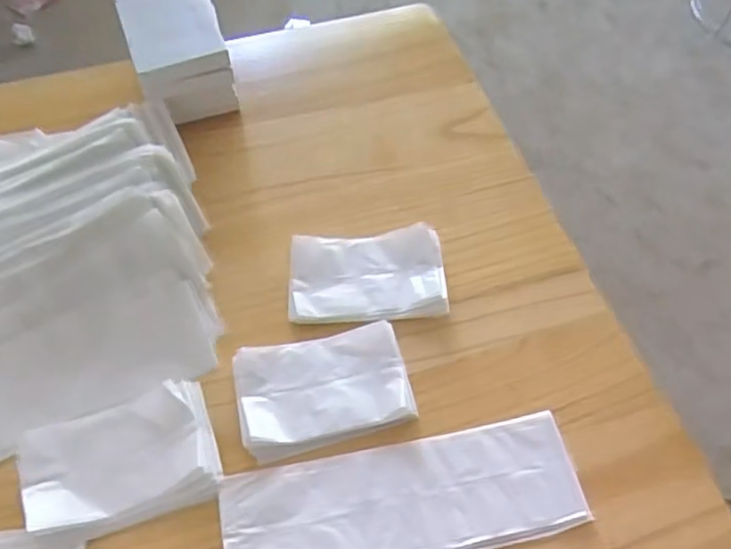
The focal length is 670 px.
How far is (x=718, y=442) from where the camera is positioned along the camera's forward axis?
1005 millimetres

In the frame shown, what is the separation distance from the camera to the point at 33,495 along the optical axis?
0.461 metres

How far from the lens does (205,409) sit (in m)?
0.503

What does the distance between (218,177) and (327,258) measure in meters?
0.145

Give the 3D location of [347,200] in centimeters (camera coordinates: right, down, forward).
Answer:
(-1.7, -7.0, 62.6)

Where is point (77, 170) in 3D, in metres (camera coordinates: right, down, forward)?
(-0.238, -0.086, 0.550)

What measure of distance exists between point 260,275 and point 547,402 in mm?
258

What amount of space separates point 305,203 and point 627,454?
0.344 meters

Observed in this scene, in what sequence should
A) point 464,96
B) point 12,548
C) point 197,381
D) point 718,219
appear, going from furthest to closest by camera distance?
point 718,219, point 464,96, point 197,381, point 12,548

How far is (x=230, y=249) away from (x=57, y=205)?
0.143 m

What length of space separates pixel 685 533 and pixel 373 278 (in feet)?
0.968

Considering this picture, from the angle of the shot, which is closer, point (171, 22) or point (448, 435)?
point (448, 435)

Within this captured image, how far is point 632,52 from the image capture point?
1.447 meters

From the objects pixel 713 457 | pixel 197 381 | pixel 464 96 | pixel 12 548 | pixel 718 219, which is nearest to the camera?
pixel 12 548

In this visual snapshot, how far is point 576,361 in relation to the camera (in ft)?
1.727

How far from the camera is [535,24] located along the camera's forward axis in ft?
4.928

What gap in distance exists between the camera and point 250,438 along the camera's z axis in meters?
0.482

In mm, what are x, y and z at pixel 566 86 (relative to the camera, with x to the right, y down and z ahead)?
(417, -389, 1383)

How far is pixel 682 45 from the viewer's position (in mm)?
1426

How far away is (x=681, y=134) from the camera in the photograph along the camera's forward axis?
1.316 m

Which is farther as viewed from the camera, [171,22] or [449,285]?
[171,22]

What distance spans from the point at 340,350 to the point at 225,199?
0.191 metres
